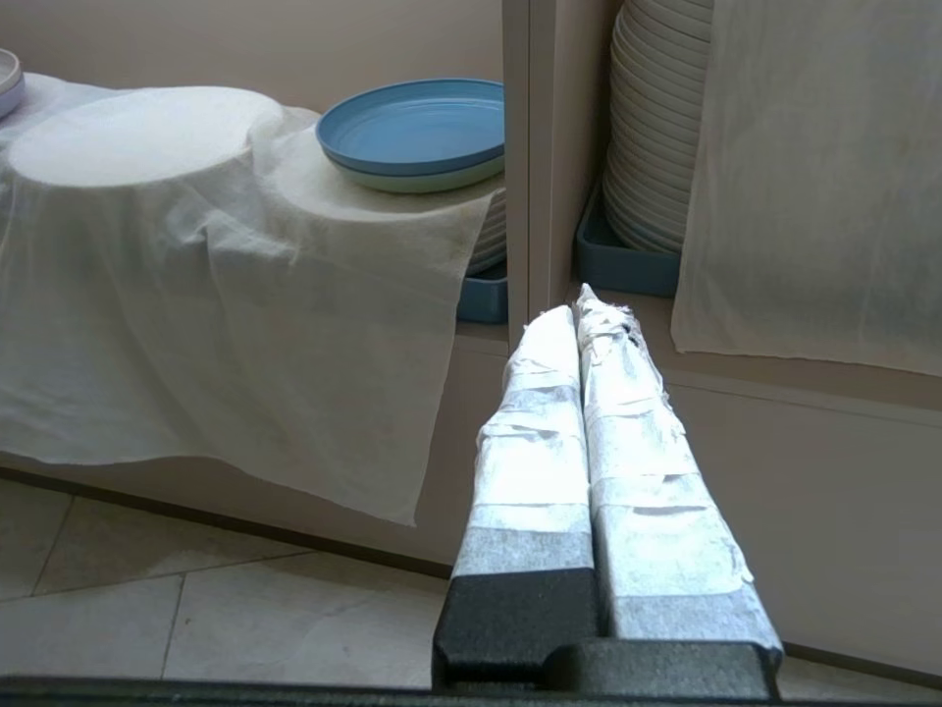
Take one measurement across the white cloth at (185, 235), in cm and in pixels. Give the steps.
Physical size ≈ 38.9 cm
Opposite edges: (148, 458), (211, 88)
Size in pixels = √((211 - 148)² + (458 - 88)²) = 375 px
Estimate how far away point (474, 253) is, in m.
0.48
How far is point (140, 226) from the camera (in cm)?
52.3
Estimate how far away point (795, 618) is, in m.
0.63
